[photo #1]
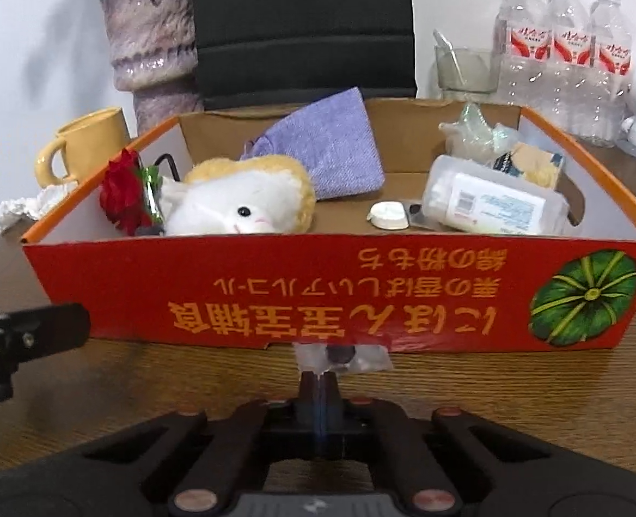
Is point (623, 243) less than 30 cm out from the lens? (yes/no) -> yes
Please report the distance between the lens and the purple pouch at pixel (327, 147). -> 31.9 cm, roughly.
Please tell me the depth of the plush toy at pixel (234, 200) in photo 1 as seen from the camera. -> About 20.2 cm.
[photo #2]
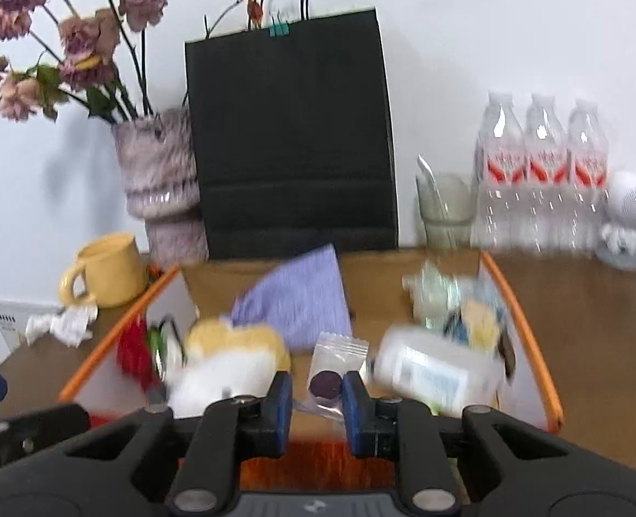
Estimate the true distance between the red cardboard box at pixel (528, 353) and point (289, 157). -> I get 35.4 cm.
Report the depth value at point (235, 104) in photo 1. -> I'd say 46.4 cm.
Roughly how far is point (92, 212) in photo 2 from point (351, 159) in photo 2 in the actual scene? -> Around 57.2 cm, point to point.
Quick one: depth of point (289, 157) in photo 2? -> I'd estimate 48.7 cm.
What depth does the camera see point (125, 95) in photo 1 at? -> Approximately 60.2 cm.
